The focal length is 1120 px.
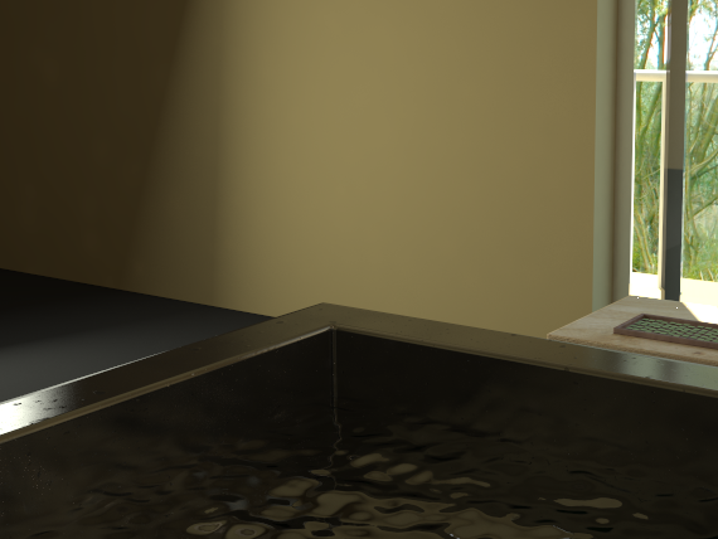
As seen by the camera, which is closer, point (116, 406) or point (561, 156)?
point (116, 406)

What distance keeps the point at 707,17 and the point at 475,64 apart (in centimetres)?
81

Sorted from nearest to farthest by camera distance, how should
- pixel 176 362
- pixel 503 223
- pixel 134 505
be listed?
pixel 134 505 < pixel 176 362 < pixel 503 223

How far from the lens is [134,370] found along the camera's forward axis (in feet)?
4.41

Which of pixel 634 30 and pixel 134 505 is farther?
pixel 634 30

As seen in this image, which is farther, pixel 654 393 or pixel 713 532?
pixel 654 393

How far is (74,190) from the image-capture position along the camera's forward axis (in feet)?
17.4

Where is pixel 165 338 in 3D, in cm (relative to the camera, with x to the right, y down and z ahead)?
(-73, 26, 437)

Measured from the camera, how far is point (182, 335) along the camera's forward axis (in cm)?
440

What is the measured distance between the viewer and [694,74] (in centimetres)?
357

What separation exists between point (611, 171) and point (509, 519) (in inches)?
108

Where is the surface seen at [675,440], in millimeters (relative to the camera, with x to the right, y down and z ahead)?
(357, 192, 1255)

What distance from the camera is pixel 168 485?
1.31 meters

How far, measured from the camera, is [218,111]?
4656mm

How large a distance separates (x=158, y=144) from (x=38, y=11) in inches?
37.8

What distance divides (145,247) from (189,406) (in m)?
3.81

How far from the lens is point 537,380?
135 cm

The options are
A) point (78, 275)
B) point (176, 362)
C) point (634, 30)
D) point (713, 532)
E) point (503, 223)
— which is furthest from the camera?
point (78, 275)

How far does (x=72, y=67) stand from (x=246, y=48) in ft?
3.53

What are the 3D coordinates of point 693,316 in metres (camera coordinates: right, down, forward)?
(0.89, 0.13, 2.93)

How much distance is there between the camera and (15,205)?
5.58 metres

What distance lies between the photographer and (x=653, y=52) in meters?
3.64

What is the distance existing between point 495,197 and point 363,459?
264 cm
